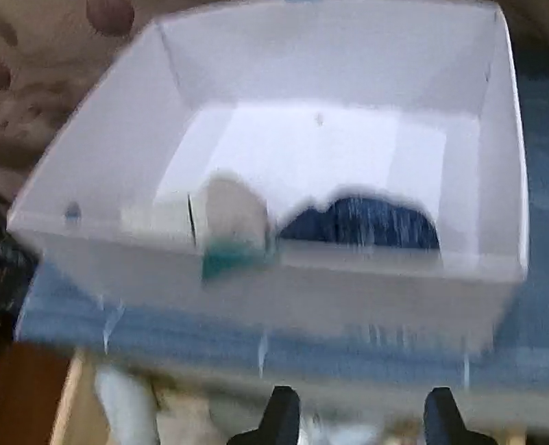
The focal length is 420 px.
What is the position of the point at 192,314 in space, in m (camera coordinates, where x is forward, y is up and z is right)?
(0.262, -0.056, -0.053)

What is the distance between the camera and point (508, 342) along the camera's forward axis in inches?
8.49

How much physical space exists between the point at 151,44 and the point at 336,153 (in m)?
0.199

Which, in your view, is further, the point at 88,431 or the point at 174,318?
the point at 88,431

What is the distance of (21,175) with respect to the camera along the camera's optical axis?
792 mm

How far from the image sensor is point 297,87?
0.374 meters

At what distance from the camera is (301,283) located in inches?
7.23

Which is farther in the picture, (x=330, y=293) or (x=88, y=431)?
(x=88, y=431)

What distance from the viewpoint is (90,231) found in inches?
8.40

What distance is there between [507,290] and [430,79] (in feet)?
0.773

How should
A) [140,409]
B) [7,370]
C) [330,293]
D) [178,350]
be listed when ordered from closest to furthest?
[330,293] → [178,350] → [140,409] → [7,370]

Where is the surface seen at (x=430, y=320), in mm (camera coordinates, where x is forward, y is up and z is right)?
(178, -44, 70)

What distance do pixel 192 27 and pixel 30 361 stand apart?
0.890 m

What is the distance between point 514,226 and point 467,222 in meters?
0.129

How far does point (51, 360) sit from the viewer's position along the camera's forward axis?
2.827ft

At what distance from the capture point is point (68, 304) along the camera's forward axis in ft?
1.043

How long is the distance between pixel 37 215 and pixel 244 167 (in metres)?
0.177

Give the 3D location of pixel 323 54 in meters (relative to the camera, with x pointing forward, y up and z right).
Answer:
(0.341, 0.144, 0.035)

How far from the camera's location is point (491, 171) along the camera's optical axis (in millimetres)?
243

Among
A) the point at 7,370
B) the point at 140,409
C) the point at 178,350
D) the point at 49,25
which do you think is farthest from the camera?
the point at 7,370

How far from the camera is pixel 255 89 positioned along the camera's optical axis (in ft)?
1.284

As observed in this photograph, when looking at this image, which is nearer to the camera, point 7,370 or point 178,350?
point 178,350

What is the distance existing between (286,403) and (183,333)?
18.5 centimetres
